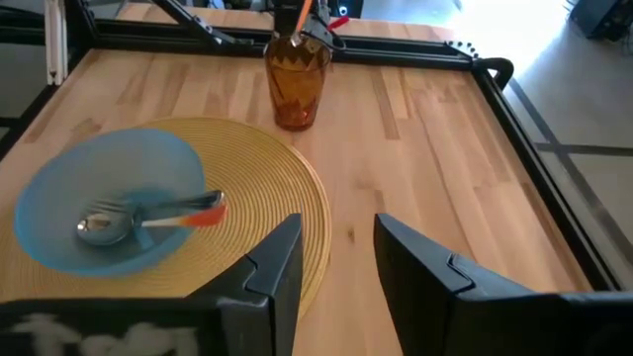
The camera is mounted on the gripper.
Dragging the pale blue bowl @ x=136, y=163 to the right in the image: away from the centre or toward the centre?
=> Toward the centre
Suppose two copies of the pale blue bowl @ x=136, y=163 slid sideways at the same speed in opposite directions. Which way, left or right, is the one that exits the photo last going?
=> Right
